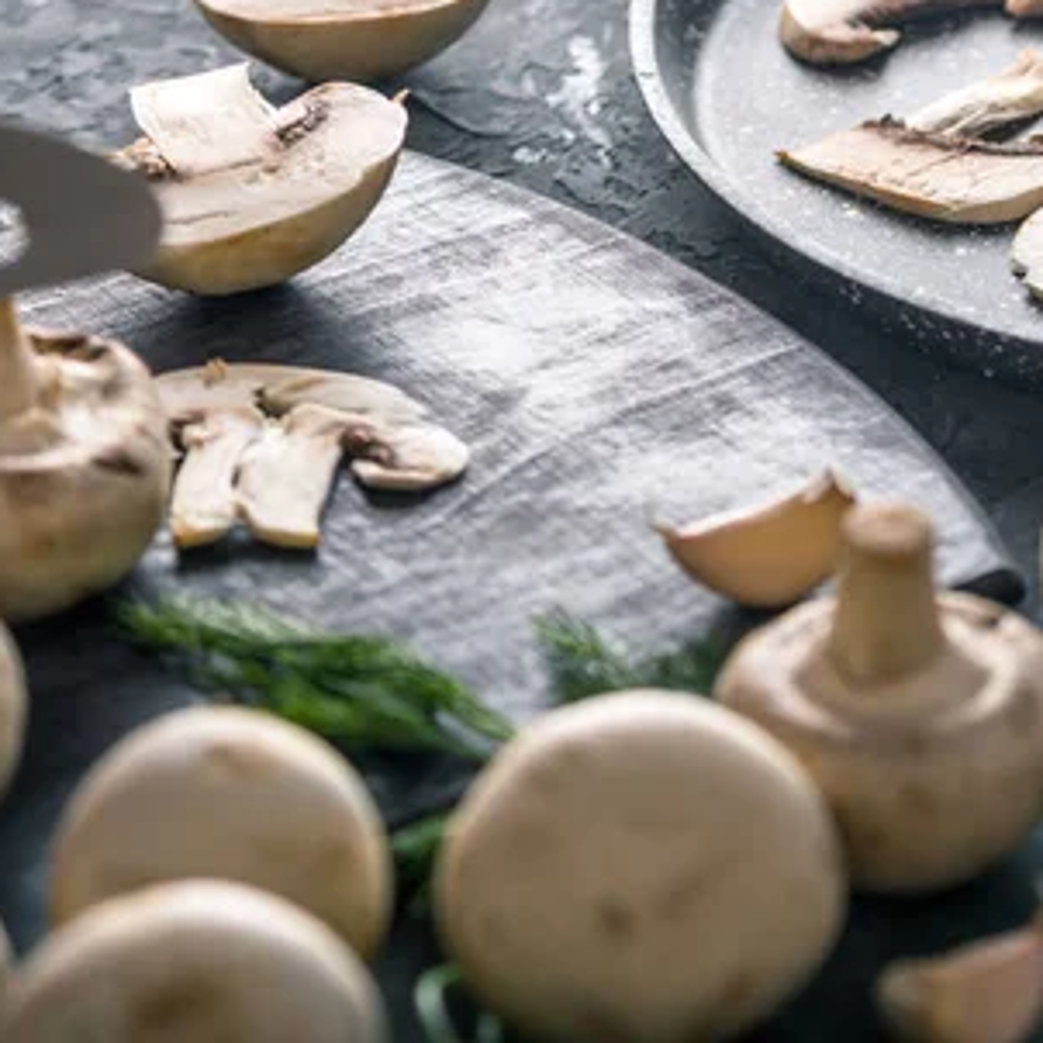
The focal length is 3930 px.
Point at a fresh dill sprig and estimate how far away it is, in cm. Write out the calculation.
Pixel: (319, 678)
Endpoints: (119, 613), (509, 737)
Apparent span = √((509 − 119)² + (737 − 613)²) = 409 px
True span ≈ 5.7 cm
Distance from the camera = focal length × true span ÷ apparent span = 3930 × 5.7 ÷ 409 = 54.8 cm
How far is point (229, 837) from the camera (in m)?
0.48
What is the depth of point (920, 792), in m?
0.50
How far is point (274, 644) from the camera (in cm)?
55.8
